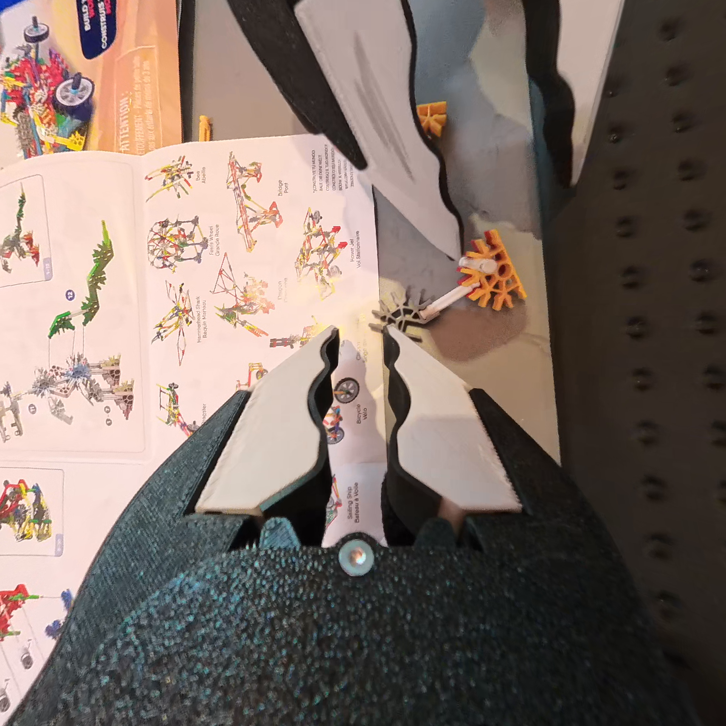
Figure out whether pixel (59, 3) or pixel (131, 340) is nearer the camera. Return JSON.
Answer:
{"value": "pixel (131, 340)"}
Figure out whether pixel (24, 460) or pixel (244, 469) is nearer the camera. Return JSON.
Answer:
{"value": "pixel (244, 469)"}
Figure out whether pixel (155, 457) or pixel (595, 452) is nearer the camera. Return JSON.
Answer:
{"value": "pixel (595, 452)"}
